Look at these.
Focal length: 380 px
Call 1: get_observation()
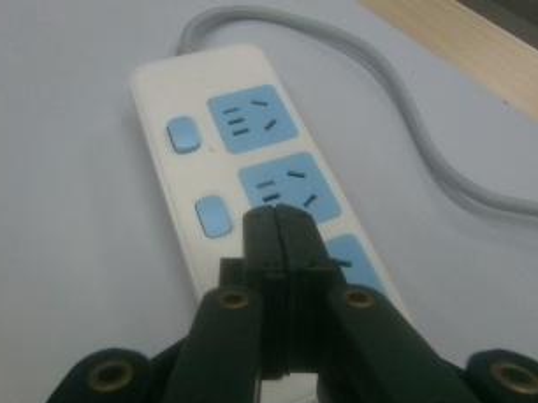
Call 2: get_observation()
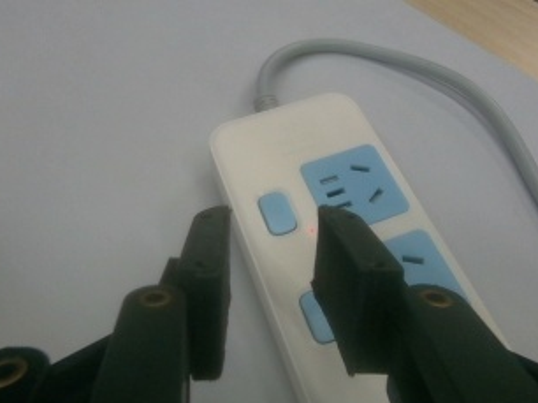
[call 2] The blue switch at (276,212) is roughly 1.2 cm across.
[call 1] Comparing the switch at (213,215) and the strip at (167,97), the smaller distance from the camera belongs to the switch.
